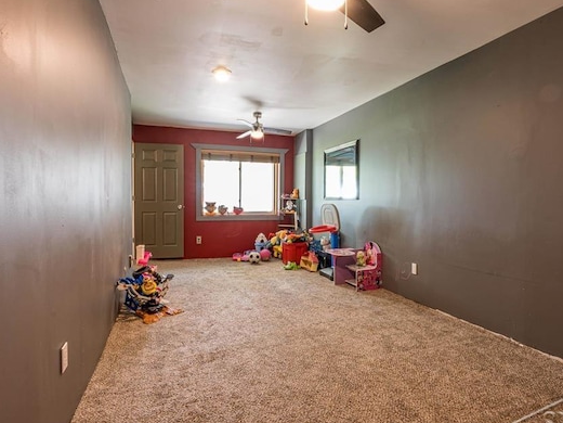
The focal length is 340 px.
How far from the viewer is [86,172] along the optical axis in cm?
194

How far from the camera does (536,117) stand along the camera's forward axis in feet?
7.97

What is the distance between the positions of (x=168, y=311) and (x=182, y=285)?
1075mm

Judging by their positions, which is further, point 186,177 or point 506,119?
point 186,177

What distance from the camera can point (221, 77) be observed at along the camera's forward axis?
11.7 ft

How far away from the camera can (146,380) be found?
2047mm

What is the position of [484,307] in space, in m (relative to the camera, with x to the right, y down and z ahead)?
(1.72, 0.81, 2.83)

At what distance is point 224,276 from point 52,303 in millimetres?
3504

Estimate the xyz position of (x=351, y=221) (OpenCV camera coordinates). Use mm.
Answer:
(1028, 149, 4955)

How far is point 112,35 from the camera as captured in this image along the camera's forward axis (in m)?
2.78

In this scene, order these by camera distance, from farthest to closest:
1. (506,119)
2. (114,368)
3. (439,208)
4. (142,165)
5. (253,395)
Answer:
(142,165) > (439,208) > (506,119) > (114,368) > (253,395)

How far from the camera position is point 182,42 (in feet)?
9.56

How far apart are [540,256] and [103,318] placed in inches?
124

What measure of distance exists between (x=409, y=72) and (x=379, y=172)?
49.6 inches

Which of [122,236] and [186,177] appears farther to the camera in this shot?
[186,177]

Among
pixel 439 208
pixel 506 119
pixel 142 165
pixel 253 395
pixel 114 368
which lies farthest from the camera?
pixel 142 165

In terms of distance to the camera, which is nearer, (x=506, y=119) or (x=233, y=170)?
(x=506, y=119)

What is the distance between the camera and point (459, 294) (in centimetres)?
309

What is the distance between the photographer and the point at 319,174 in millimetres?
5959

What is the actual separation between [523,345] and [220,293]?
9.50ft

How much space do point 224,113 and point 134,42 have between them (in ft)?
7.70

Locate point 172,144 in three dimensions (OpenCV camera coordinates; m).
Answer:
(-1.94, -1.20, 6.14)

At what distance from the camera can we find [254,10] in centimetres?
238
